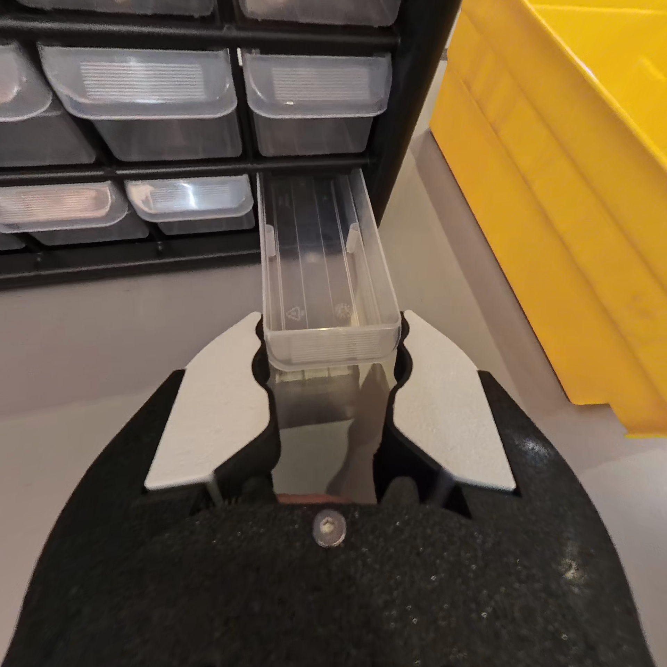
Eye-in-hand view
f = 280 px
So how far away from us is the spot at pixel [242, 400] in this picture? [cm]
7.9 cm
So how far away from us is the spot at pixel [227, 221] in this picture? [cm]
16.2 cm
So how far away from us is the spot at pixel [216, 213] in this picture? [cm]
14.0 cm
